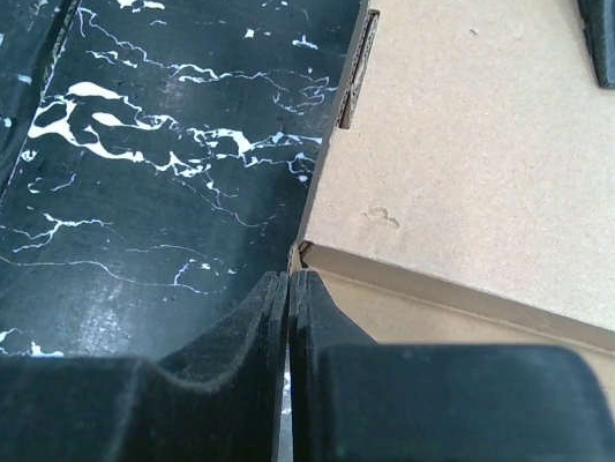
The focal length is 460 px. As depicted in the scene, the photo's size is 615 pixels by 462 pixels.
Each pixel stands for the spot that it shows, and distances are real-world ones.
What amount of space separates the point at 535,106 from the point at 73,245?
21.4cm

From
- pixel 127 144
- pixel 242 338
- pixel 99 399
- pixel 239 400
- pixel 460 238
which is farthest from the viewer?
pixel 127 144

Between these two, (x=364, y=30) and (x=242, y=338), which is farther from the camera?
(x=364, y=30)

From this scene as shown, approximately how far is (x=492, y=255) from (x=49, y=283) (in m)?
0.20

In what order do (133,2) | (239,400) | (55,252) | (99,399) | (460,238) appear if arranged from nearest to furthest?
(99,399), (239,400), (460,238), (55,252), (133,2)

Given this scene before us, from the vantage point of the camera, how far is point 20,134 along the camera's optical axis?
236mm

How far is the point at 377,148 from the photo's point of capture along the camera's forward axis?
0.499 ft

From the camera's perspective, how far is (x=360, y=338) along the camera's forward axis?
0.09 metres

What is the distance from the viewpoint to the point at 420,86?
157 mm

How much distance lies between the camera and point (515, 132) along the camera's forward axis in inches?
6.21

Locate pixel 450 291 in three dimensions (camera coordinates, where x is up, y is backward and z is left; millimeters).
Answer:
(-20, -152, -48)

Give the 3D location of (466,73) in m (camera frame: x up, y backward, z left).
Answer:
(0.056, -0.160, -0.057)

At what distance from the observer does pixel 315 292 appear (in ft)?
0.39

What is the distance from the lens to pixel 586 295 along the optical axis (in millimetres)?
151

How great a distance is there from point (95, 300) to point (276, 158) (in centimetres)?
12.0

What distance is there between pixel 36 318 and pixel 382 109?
0.18 m

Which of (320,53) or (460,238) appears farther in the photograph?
(320,53)

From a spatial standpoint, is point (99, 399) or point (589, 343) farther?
point (589, 343)

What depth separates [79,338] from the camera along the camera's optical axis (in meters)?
0.21

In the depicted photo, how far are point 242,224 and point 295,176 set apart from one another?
0.04 metres

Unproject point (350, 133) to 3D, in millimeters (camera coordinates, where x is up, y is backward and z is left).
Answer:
(33, -152, -14)

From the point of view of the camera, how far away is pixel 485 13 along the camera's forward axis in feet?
0.55

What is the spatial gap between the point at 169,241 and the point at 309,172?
86mm
